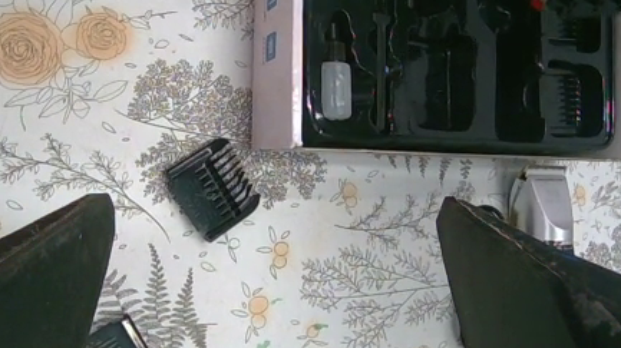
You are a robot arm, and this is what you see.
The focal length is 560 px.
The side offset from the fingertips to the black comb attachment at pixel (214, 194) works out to 1.5 inches left.
